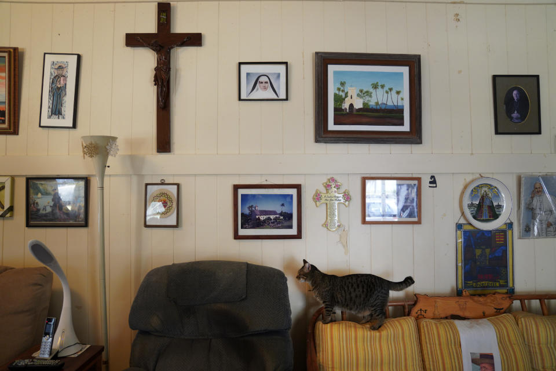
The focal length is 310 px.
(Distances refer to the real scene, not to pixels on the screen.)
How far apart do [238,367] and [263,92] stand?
1596mm

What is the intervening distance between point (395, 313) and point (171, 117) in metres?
1.96

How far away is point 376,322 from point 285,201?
889 mm

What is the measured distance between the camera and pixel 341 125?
2033 millimetres

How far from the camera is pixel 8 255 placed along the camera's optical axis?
2.01 meters

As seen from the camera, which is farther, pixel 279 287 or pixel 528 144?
pixel 528 144

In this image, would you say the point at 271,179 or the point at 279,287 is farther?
the point at 271,179

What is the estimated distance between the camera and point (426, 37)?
6.88ft

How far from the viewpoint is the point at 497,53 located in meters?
2.12

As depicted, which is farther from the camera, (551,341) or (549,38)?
(549,38)

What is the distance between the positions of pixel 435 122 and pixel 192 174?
167cm

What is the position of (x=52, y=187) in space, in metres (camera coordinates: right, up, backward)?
(-1.46, -0.01, -2.00)

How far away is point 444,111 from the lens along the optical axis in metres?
2.09

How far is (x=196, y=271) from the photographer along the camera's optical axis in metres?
1.69

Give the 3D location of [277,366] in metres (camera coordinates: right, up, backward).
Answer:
(0.00, -0.87, -1.49)

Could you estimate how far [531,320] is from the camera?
70.3 inches

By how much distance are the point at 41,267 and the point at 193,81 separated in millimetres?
1453

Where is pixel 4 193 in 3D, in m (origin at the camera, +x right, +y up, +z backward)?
(-1.77, -0.05, -2.00)

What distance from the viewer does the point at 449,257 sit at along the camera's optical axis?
2.05m

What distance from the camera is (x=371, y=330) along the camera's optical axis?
1.73m

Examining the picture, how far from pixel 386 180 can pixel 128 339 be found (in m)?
1.97
